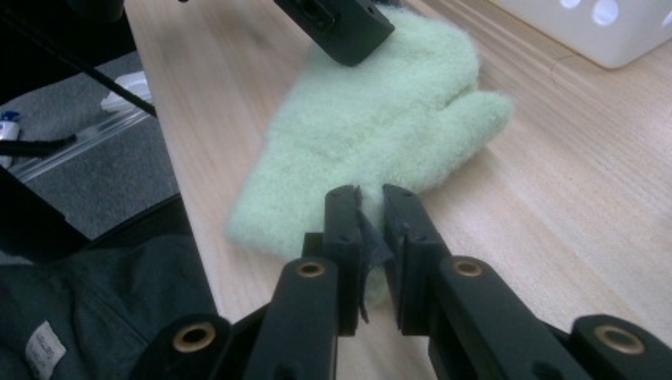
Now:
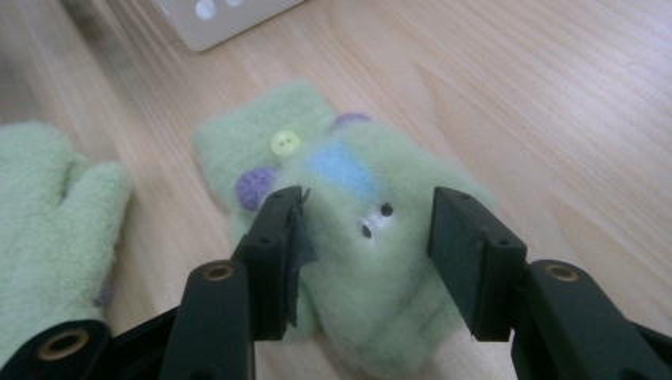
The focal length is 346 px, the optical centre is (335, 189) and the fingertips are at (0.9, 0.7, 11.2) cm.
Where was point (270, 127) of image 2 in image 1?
out of view
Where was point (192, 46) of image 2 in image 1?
[604, 62]
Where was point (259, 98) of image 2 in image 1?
out of view
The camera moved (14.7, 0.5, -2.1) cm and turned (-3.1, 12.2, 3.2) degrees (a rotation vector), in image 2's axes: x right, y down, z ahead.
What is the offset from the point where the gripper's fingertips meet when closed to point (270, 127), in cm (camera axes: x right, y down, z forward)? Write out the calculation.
Same point in image 1: out of view, so can't triangulate
Estimated depth ≈ 13.0 cm
Right of the camera = (x − centre x) × depth ÷ focal length = (270 − 335) × 13.0 ÷ 346 = -2.4 cm
Down from the camera = (y − centre y) × depth ÷ focal length = (127 − 189) × 13.0 ÷ 346 = -2.3 cm
From the fingertips = (right, down, depth) − fingertips = (-2.4, -2.3, 13.0) − (0.9, 0.7, 11.2) = (-3.3, -3.0, 1.8) cm
Is that point where the fingertips would close? no
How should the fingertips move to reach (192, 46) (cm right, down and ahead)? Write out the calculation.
Same point in image 1: (604, 62)
Lens distortion: small
Without the rotation = (604, 62) rotated by (3.1, -12.2, -3.2) degrees = (499, 46)
Shift in x = 499 − 192 = 307 px
Pixels from centre = 499 − 335 = 164 px
Depth = (focal length × move right − pixels from centre × move ahead) ÷ shift = (346 × 14.7 − 164 × (-2.1)) ÷ 307 = (5086.2 − (-344.4)) ÷ 307 = 5430.6 ÷ 307 = 17.7 cm
Right of the camera = (x − centre x) × depth ÷ focal length = (192 − 335) × 17.7 ÷ 346 = -7.3 cm
Down from the camera = (y − centre y) × depth ÷ focal length = (46 − 189) × 17.7 ÷ 346 = -7.3 cm
From the fingertips = (right, down, depth) − fingertips = (-7.3, -7.3, 17.7) − (0.9, 0.7, 11.2) = (-8.2, -8.0, 6.5) cm
Is that point where the fingertips would close? no
